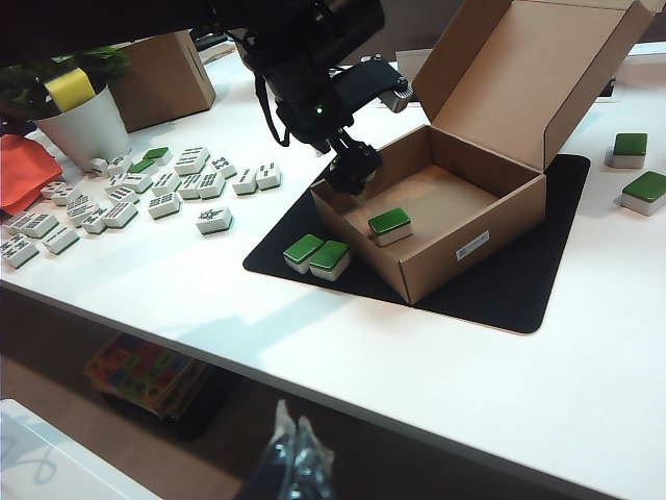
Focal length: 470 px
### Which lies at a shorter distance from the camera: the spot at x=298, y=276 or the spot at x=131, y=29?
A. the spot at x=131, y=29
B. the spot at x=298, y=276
A

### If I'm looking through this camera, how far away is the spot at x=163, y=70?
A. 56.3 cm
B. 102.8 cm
B

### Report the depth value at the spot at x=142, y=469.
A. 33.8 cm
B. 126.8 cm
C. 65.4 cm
B

